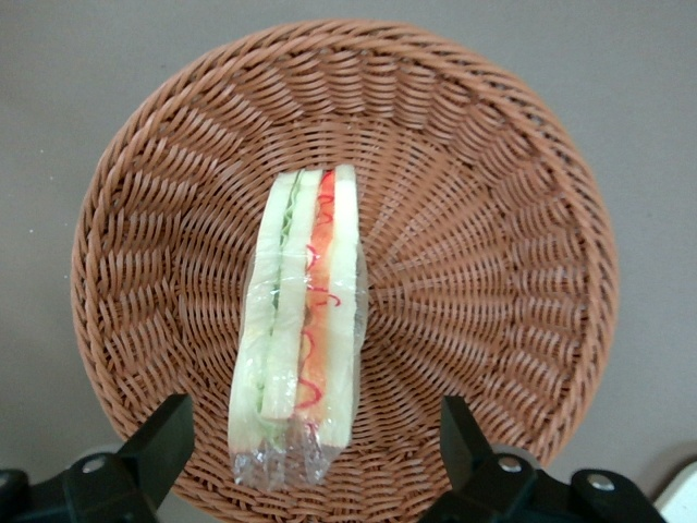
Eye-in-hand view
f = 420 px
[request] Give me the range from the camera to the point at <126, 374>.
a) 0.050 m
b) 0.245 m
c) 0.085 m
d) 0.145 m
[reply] b
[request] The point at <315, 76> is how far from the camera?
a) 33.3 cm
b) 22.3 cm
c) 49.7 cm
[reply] b
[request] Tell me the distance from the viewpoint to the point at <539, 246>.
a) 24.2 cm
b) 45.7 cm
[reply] a
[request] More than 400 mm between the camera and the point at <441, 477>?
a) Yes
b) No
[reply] b
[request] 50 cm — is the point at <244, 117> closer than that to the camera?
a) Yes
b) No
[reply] a
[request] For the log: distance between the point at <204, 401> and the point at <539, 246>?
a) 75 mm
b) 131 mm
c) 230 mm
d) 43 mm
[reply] c
